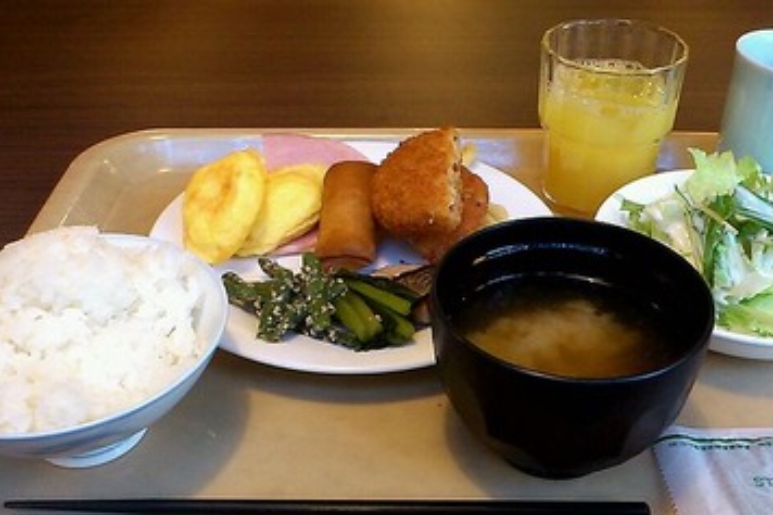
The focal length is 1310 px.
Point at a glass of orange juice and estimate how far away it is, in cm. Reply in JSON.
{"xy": [604, 107], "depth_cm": 59.7}
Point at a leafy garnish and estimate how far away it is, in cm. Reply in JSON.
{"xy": [748, 244], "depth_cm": 52.8}
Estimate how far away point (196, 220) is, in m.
0.557
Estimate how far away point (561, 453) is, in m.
0.438
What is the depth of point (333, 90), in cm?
74.3
